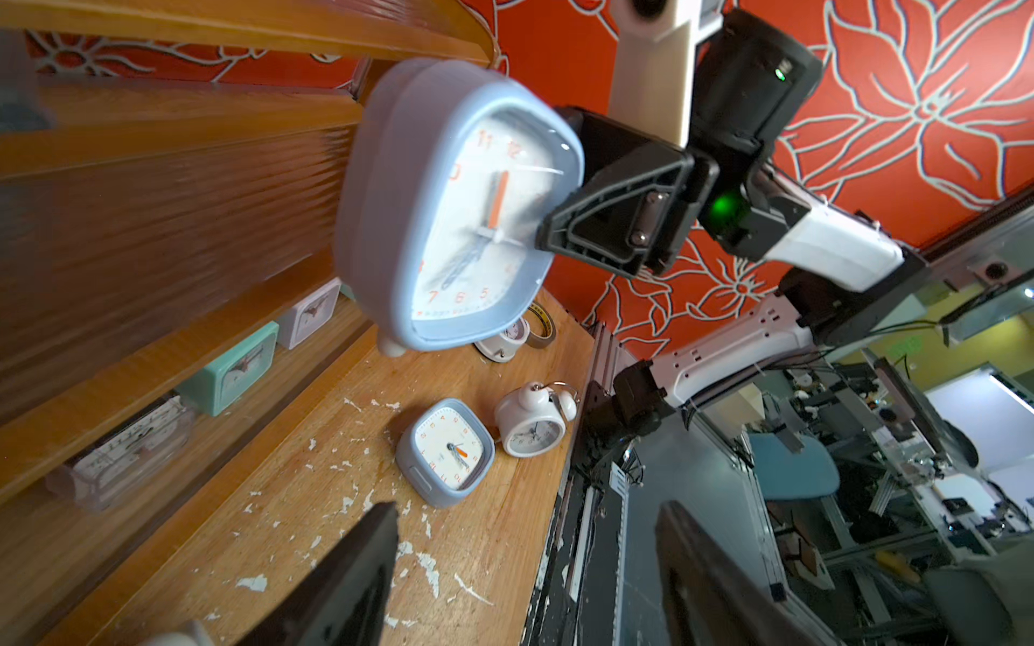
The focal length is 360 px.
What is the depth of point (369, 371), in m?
0.420
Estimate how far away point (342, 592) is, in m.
0.070
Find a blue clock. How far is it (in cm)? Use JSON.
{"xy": [486, 149], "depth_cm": 13.0}
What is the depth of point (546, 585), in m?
0.408
